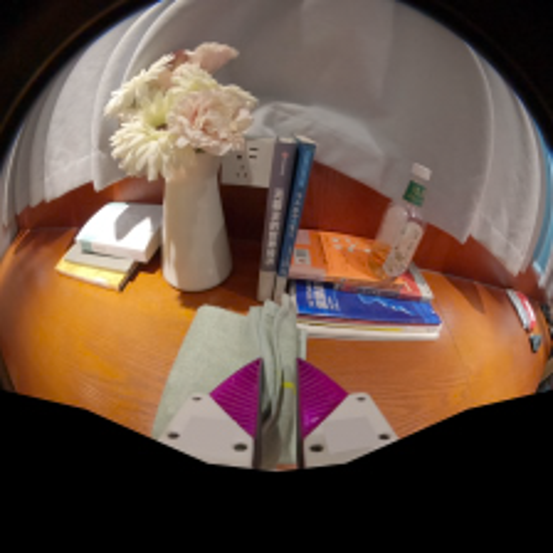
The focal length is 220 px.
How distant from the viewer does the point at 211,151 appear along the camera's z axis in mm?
164

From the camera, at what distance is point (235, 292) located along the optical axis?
1.157 ft

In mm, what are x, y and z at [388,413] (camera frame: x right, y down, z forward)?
(148, 183, 212)

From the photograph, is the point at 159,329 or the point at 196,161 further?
the point at 159,329

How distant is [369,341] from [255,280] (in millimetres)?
219

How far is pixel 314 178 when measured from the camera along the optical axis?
1.249ft

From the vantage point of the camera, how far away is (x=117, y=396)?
0.182 m

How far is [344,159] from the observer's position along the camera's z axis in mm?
333

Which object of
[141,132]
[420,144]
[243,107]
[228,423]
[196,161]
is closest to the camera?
[228,423]

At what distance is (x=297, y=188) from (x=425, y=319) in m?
0.317

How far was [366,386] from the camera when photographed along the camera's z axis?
9.68 inches

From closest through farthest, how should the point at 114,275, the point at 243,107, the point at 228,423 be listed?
the point at 228,423 < the point at 243,107 < the point at 114,275

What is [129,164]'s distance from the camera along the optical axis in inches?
5.79

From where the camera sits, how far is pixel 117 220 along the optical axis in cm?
35.7

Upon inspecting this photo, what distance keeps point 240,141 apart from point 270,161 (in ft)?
0.545

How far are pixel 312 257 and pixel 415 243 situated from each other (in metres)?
0.176

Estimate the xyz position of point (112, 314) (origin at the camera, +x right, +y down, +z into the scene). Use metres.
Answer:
(-0.272, 0.064, 0.274)

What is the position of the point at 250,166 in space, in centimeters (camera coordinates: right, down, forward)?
(-4.4, -18.3, 32.9)

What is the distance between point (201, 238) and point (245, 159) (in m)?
0.152

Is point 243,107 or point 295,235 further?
point 295,235

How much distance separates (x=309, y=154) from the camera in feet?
0.643

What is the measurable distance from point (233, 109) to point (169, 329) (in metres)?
0.290

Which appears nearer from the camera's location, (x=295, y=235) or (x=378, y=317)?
(x=295, y=235)
